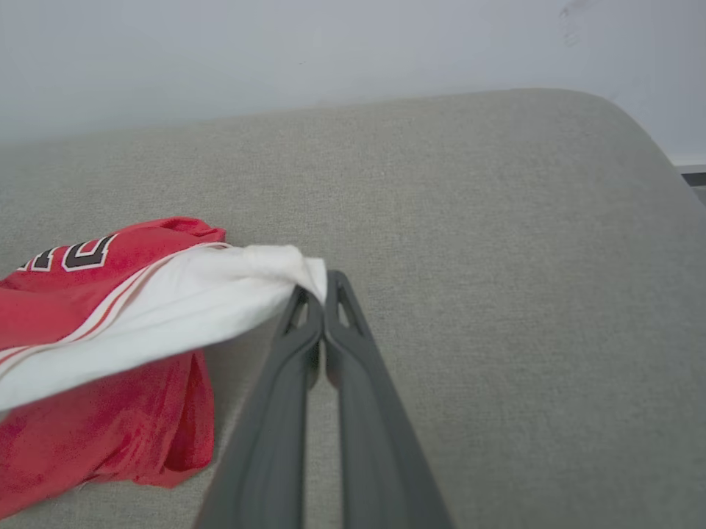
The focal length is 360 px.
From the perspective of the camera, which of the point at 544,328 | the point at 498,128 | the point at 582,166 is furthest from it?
the point at 498,128

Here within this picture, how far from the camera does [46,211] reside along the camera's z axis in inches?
12.74

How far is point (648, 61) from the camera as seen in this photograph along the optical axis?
1.736 ft

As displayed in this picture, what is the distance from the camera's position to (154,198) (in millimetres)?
321

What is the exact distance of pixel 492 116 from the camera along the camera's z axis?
37.6 centimetres

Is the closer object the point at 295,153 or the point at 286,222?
the point at 286,222

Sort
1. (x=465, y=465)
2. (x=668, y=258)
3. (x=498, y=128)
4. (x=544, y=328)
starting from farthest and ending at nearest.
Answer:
(x=498, y=128)
(x=668, y=258)
(x=544, y=328)
(x=465, y=465)

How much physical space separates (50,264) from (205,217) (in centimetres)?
11.9

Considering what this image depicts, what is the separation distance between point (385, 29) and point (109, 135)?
38.1 cm

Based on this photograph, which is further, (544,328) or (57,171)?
(57,171)

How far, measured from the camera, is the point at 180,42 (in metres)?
0.472

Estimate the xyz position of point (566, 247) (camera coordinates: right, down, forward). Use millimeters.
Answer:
(159, -13, 281)

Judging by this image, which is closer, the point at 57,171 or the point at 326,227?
the point at 326,227

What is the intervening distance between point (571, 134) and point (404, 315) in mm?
258

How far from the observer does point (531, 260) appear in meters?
0.274

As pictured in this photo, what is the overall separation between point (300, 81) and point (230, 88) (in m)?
0.109

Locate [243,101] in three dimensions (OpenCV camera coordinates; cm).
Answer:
(-17.2, -25.8, 54.8)

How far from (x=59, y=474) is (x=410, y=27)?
0.580 m

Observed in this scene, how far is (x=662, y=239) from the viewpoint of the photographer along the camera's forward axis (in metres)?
0.286

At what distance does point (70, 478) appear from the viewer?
0.187 metres

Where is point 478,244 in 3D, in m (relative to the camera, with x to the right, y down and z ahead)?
(0.094, -0.016, 0.282)

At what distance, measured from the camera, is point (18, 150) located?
0.408 m

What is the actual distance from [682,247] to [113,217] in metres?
0.469
